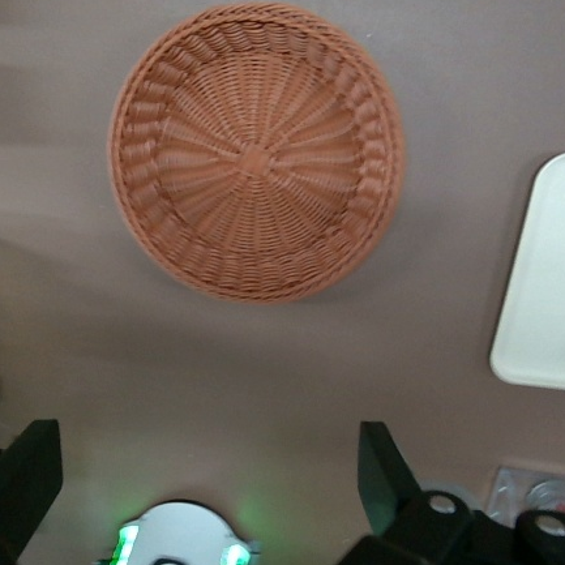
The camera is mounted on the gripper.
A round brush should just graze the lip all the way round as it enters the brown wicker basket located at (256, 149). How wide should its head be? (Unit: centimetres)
approximately 28 centimetres
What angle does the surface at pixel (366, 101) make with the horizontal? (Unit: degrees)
approximately 65 deg
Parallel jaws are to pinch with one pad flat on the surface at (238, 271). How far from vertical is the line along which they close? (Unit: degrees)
approximately 48 deg
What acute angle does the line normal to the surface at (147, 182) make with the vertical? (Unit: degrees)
approximately 52 deg
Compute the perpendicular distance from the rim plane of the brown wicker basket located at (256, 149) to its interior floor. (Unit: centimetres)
approximately 5 centimetres
